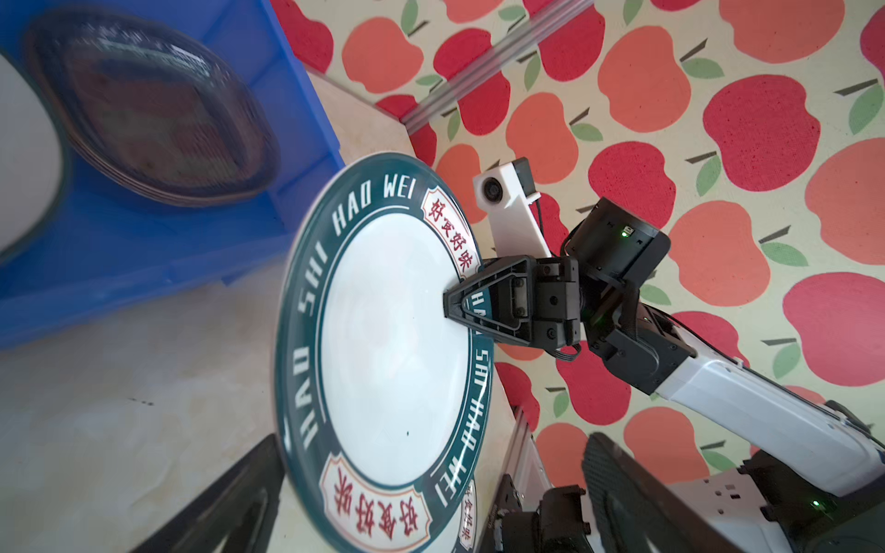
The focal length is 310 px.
- sideways alignment to the green-rimmed plate at pixel (382,373): Left: 2.5 centimetres.
- the blue plastic bin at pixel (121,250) lateral offset from jaws: Left: 21.4 centimetres.
- viewer distance to the blue plastic bin: 21.3 centimetres.
- jaw tips to the green-rimmed plate at pixel (382,373) forward along the gripper's pointing direction: 5.5 centimetres.
